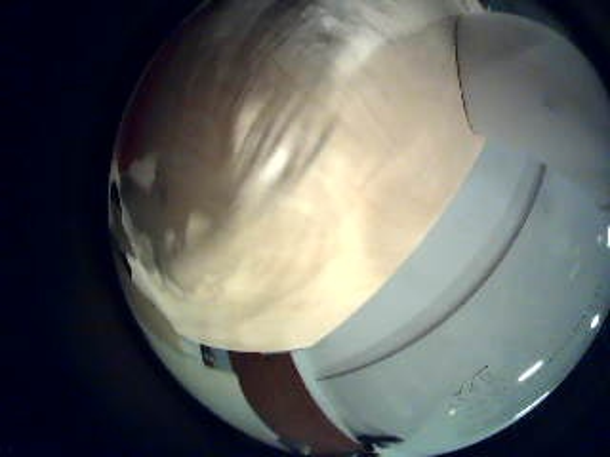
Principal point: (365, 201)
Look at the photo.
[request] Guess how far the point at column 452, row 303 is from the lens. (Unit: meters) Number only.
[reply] 0.437
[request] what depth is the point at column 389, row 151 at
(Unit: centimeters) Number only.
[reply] 9.4
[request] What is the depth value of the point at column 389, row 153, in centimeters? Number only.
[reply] 9.5
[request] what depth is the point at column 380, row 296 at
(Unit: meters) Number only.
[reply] 0.634
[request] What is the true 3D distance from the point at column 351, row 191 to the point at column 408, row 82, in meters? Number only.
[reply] 0.082
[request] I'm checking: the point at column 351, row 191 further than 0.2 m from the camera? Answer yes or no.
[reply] no
